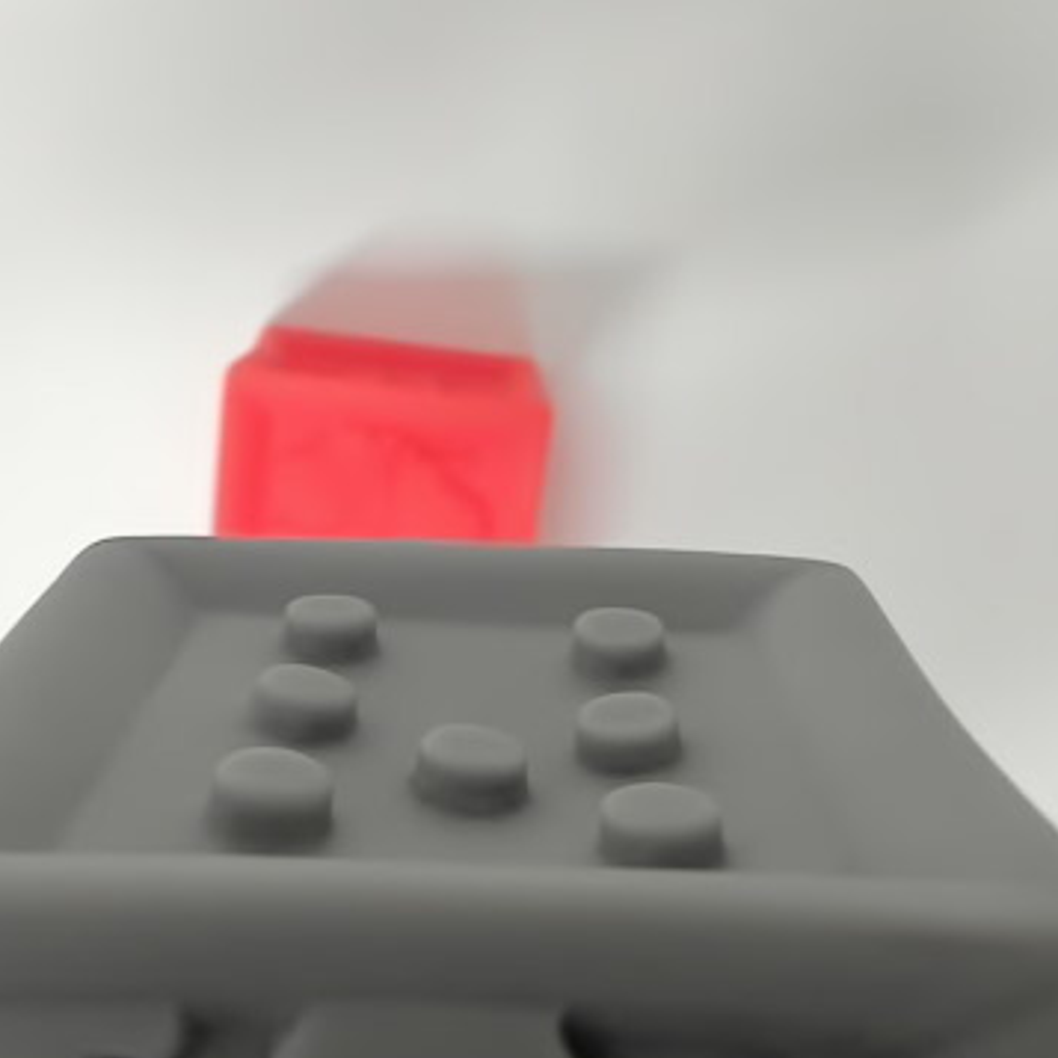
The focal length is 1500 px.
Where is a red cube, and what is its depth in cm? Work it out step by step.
Position in the image: (368, 440)
Endpoints: (222, 428), (548, 436)
Size in the image = √((548 − 222)² + (436 − 428)²) = 326 px
Real size ≈ 5.3 cm
Depth = focal length × real size / size in the image = 1500 × 5.3 / 326 = 24.4 cm
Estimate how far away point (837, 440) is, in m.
0.296
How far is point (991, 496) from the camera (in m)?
0.299
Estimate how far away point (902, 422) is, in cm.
29.5
